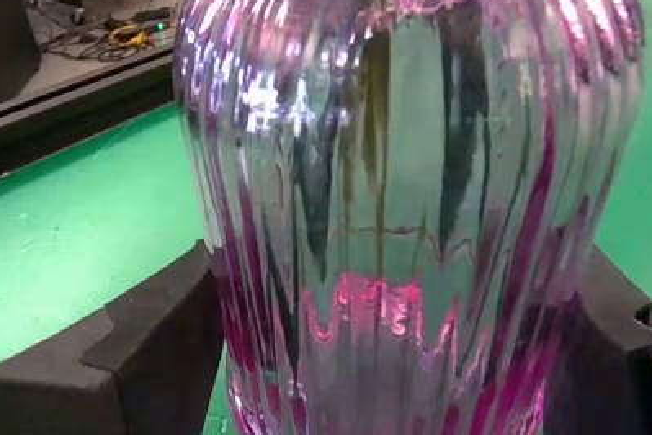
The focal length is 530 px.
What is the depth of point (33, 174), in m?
0.199
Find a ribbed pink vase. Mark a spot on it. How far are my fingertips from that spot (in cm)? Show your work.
Where the fingertips would meet: at (360, 264), depth ≈ 11.0 cm
Ribbed pink vase: at (410, 43), depth ≈ 5.6 cm
Ahead = object depth - fingertip depth = 5.6 - 11.0 = -5.4 cm
Right of the fingertips ≈ 0.0 cm
Down from the fingertips ≈ -3.3 cm
Distance = √(ahead² + right² + down²) = √((-5.4)² + 0.0² + (-3.3)²) = 6.3 cm
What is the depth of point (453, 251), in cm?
6.4
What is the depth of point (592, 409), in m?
0.072
